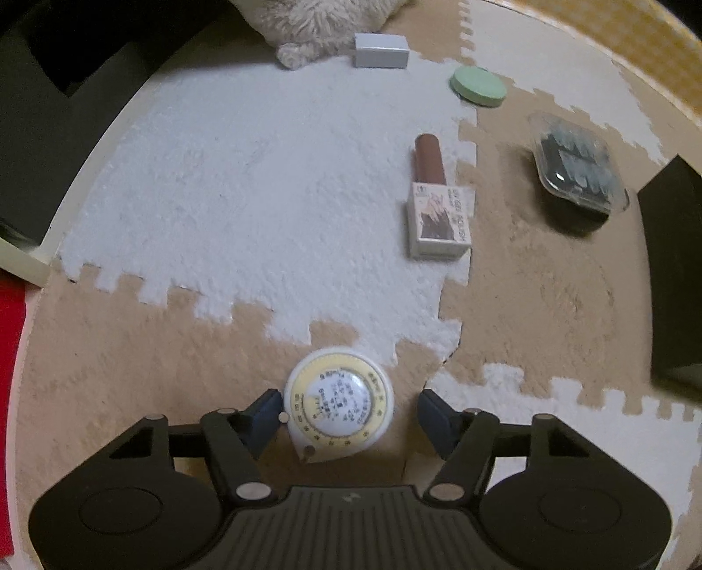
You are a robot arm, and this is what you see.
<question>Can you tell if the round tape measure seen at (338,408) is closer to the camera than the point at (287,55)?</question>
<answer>yes</answer>
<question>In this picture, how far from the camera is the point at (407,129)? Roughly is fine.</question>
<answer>21 cm</answer>
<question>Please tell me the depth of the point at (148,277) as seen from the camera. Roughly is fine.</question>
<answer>18 cm</answer>
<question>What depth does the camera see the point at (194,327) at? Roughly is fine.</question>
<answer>17 cm</answer>
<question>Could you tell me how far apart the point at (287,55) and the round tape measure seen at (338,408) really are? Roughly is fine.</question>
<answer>28 cm</answer>
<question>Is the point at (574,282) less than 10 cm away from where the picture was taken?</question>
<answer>no</answer>
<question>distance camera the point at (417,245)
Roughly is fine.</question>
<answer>17 cm</answer>
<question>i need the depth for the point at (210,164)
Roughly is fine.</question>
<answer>20 cm</answer>
